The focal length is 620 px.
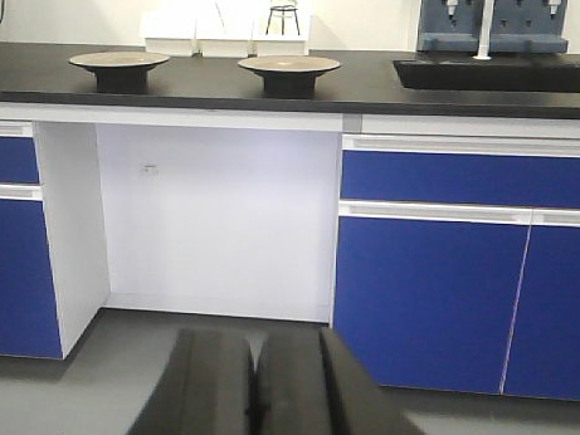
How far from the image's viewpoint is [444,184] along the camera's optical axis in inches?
51.14

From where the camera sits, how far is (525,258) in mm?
1348

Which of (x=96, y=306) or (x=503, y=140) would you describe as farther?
(x=96, y=306)

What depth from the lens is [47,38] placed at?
1980 millimetres

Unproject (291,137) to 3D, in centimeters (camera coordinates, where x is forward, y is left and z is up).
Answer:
(164.8, -0.3, 21.2)

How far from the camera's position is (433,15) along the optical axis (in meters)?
1.830

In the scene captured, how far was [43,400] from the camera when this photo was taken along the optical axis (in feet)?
5.043

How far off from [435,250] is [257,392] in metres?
1.299

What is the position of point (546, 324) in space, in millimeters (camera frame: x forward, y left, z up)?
(1402, -558, -235)

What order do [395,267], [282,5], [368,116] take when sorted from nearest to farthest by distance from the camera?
[368,116] < [395,267] < [282,5]

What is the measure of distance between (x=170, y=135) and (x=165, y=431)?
1644mm

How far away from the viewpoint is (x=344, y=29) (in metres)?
1.898

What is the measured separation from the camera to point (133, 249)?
1.820 metres

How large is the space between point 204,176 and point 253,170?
140mm

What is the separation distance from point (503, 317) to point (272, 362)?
4.569ft

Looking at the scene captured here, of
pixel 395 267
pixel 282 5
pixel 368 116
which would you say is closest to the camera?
pixel 368 116

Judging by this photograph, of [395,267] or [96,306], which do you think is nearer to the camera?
[395,267]

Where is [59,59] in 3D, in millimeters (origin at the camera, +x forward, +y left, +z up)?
(1663, 625, 429)

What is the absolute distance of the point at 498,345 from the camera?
1.433m

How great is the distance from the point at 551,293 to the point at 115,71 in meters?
1.047

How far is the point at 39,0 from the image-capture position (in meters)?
1.937

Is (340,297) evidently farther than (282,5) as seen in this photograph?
No

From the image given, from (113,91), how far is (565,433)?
127.2cm
